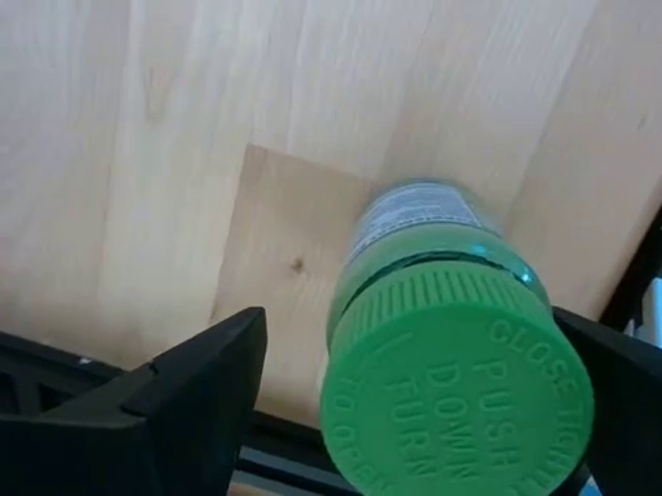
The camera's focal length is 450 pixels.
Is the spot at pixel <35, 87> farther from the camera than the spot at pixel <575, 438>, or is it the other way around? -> The spot at pixel <35, 87>
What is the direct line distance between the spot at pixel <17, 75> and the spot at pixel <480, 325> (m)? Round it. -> About 0.17 meters
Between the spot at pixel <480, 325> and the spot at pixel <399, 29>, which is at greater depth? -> The spot at pixel <399, 29>
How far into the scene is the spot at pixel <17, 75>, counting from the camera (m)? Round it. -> About 0.16 meters
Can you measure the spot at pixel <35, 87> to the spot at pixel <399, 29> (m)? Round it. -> About 0.13 meters
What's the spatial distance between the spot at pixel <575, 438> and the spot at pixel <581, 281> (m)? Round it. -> About 0.10 meters
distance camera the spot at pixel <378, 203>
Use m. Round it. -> About 0.14 meters
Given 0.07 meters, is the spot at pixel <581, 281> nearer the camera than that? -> No
